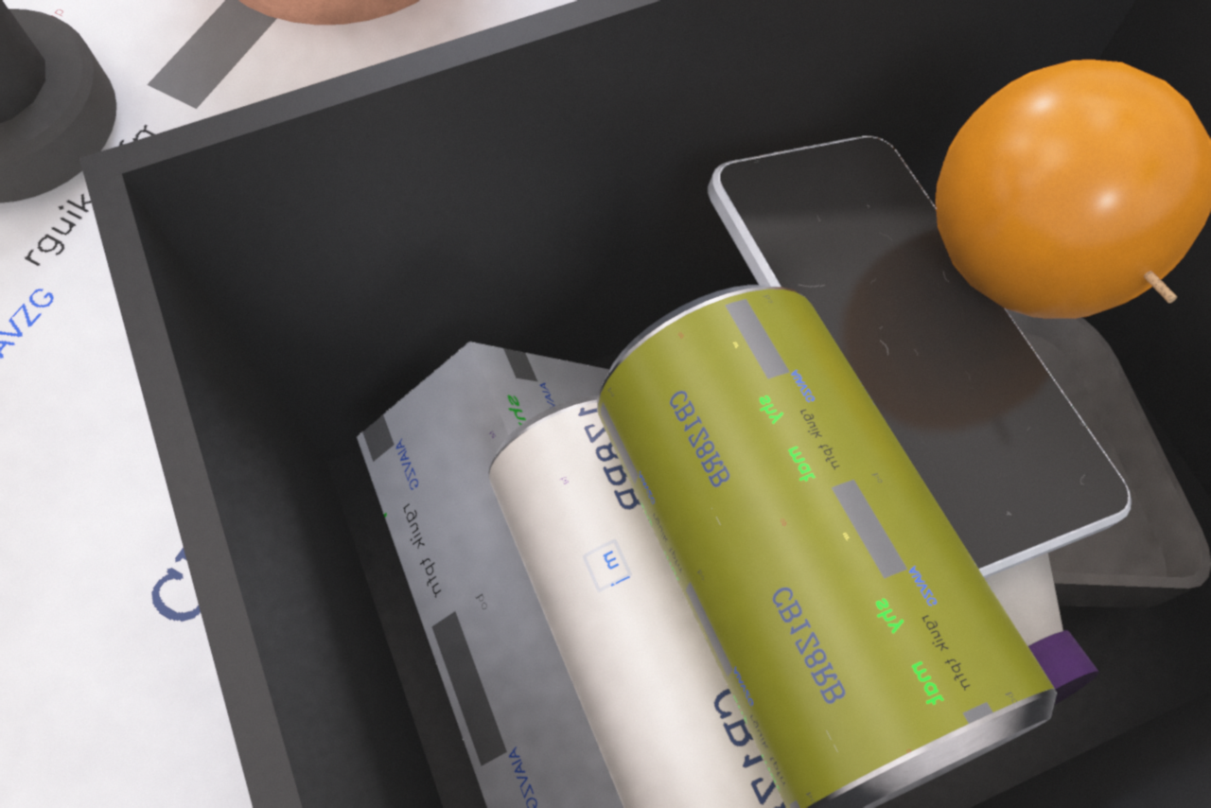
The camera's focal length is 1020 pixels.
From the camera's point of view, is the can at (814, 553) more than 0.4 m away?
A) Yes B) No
B
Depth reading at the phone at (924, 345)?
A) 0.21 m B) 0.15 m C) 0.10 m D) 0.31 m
D
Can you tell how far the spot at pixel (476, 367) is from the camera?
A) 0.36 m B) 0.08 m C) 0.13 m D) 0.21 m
A
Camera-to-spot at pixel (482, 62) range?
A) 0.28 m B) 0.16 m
A
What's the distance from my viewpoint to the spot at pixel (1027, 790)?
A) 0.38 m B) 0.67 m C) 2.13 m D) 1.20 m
A
